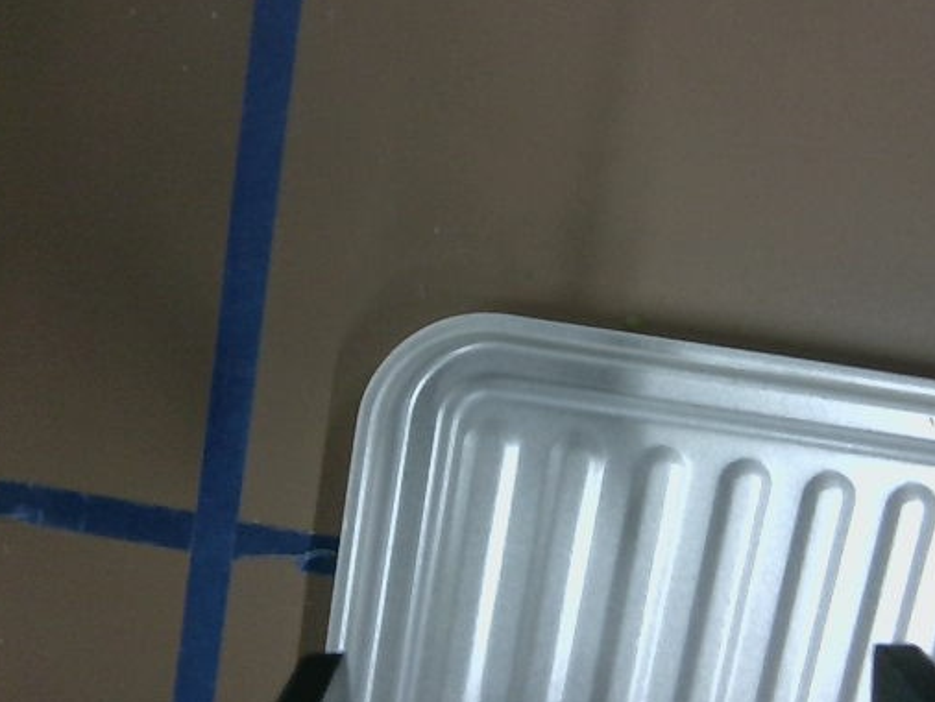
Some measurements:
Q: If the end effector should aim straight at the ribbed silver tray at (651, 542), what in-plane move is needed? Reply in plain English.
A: Move 0.6 inches to the right and 0.3 inches up to align with the ribbed silver tray at (651, 542).
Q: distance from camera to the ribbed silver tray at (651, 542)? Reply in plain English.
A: About 8.1 inches from the camera.
